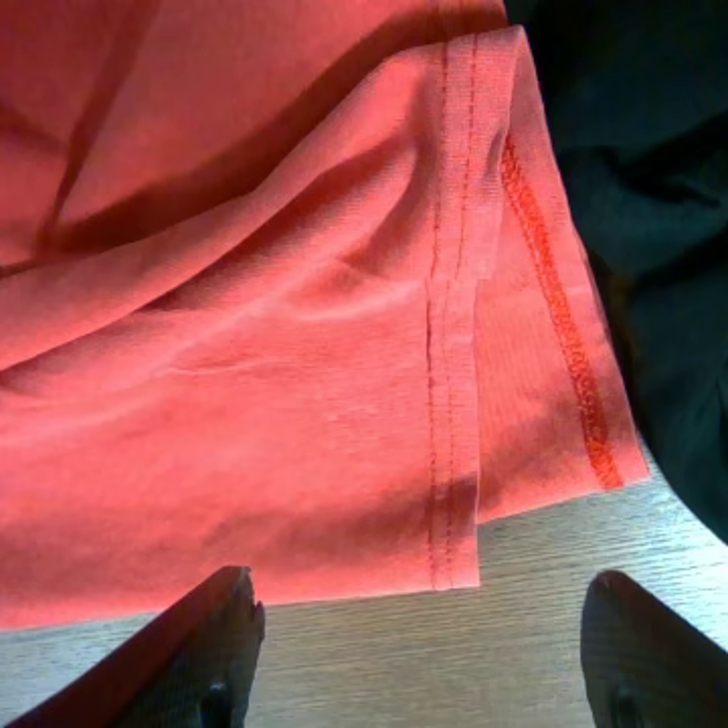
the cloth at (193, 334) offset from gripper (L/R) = 63 mm left.
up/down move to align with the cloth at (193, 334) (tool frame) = 3 mm up.
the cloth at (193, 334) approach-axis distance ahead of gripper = 95 mm.
